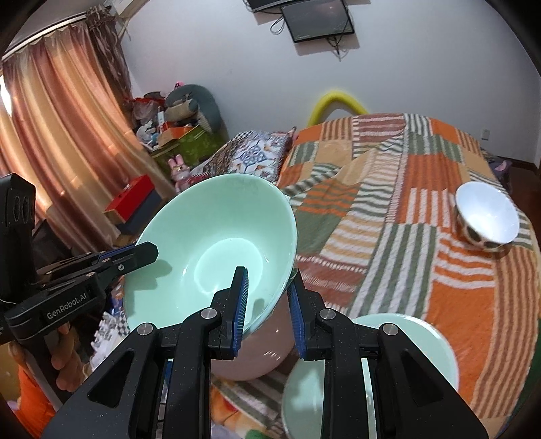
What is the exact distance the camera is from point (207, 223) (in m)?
0.181

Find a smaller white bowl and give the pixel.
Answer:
(487, 216)

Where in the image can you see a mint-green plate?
[432, 351]

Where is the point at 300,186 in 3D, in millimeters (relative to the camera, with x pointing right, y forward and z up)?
(90, 521, 96)

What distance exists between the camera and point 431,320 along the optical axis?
17.4cm

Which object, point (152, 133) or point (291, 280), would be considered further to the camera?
point (152, 133)

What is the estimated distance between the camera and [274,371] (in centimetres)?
21.9

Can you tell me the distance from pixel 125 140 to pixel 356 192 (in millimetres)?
1667

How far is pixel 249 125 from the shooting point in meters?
1.546

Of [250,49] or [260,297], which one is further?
[250,49]

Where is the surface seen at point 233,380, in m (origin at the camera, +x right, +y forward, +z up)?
(-0.042, 0.220, -0.208)

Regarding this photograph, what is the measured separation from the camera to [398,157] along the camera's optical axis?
0.456 metres

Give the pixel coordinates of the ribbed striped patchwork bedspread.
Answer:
(388, 209)

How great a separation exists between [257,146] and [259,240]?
668mm

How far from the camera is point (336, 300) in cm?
26.0

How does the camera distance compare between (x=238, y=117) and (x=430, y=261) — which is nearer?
(x=430, y=261)

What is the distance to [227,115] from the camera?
1525 mm

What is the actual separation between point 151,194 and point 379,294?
1.061 metres

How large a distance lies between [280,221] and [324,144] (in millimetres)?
617

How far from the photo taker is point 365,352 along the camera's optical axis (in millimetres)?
61
